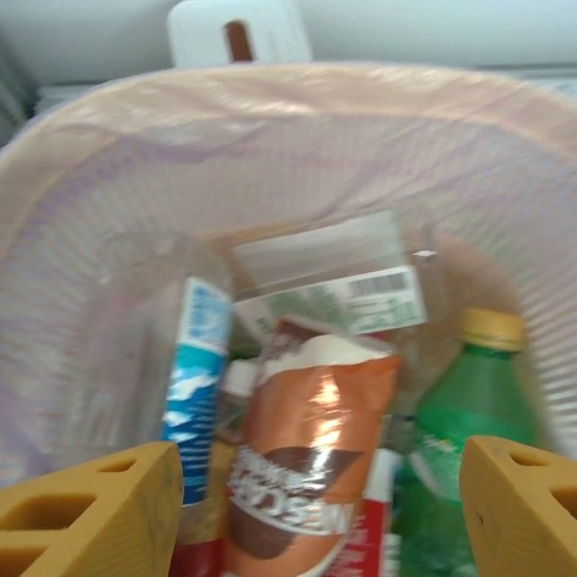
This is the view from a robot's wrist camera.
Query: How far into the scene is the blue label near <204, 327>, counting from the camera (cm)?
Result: ~20.2 cm
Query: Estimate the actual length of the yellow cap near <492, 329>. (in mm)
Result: ~29 mm
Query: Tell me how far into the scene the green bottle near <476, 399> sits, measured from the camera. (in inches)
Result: ~9.4 in
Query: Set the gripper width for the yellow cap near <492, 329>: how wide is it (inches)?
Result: ~0.7 in
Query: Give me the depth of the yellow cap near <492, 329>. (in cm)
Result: ~24.2 cm
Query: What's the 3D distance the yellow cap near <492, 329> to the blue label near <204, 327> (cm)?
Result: ~14.2 cm
